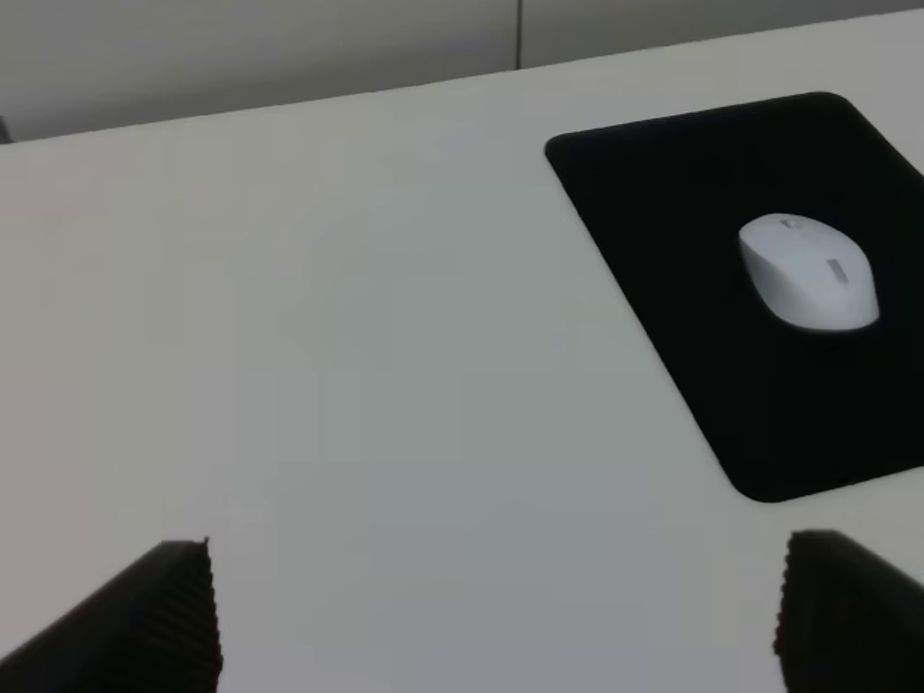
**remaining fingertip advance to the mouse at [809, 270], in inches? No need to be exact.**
15 in

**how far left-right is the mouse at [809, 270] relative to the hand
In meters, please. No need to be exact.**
0.19 m right

